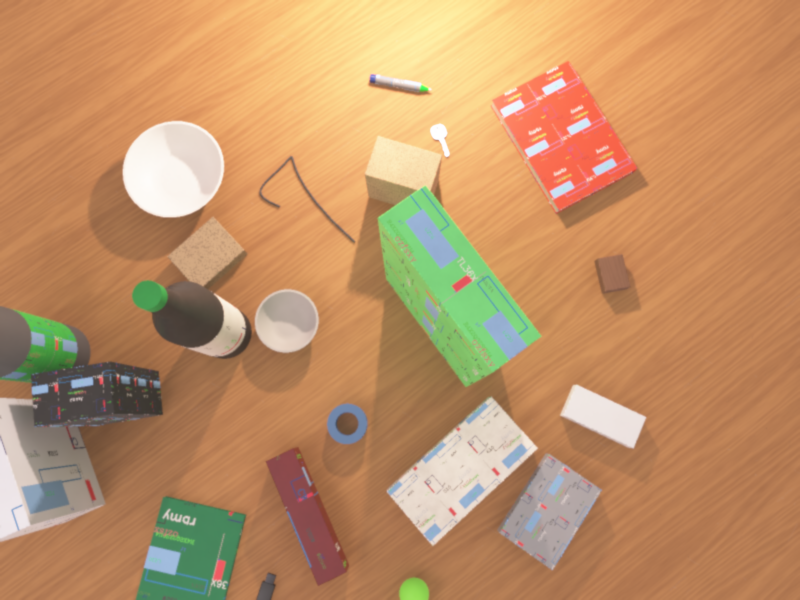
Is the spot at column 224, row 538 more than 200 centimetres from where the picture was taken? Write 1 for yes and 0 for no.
0
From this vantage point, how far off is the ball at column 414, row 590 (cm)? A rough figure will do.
87 centimetres
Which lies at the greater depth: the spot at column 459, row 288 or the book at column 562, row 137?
The book at column 562, row 137
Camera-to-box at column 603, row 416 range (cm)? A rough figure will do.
93 centimetres
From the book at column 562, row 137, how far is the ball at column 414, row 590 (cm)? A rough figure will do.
67 centimetres
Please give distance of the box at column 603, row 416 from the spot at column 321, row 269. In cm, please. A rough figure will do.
45 centimetres
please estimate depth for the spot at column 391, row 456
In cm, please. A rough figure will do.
94 centimetres
